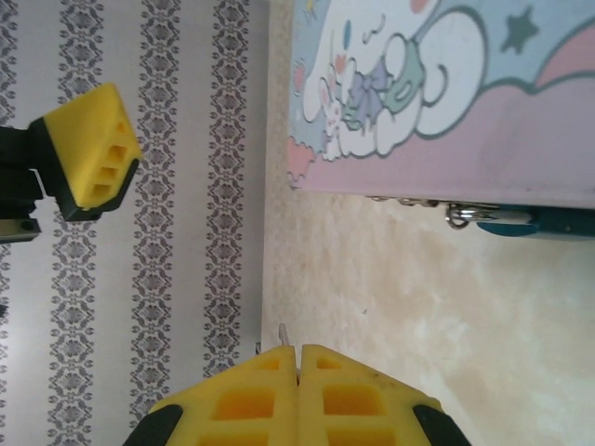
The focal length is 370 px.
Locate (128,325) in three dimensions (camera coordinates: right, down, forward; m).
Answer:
(-0.314, 0.184, 0.676)

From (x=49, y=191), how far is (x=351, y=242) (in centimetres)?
20.2

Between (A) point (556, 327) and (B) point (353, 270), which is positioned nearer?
(A) point (556, 327)

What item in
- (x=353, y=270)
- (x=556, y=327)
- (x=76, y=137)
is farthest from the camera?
(x=353, y=270)

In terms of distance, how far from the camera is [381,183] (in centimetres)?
8.4

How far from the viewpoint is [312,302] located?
379mm

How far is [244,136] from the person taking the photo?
737mm

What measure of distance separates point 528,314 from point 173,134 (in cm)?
68.9

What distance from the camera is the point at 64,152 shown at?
18.9 cm

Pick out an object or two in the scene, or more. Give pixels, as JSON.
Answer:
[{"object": "padlock", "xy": [521, 221]}, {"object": "key", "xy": [284, 333]}]

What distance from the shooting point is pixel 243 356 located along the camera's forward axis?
2.391 feet

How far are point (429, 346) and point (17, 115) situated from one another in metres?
0.761

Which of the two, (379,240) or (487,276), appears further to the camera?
(379,240)

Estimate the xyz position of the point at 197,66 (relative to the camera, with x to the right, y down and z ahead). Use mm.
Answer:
(-197, -316, 715)

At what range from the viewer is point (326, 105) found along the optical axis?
0.123 m

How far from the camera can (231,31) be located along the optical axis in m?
0.732

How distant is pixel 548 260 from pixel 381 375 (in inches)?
3.42

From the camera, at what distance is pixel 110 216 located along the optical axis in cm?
66.9
